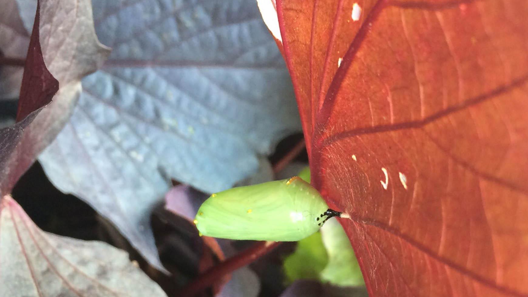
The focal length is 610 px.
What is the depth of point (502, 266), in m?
0.076
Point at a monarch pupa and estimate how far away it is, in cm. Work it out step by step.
Pixel: (264, 212)
Edge pixels: (194, 220), (339, 212)
Size in pixels = √((339 − 194)² + (220 − 212)²) = 145 px
Physical size ≈ 2.6 cm
Distance = focal length × physical size / size in pixels = 610 × 2.6 / 145 = 10.9 cm
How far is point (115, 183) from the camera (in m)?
0.136
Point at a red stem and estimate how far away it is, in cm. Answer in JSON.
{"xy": [223, 270], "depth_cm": 13.6}
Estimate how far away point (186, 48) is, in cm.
14.2
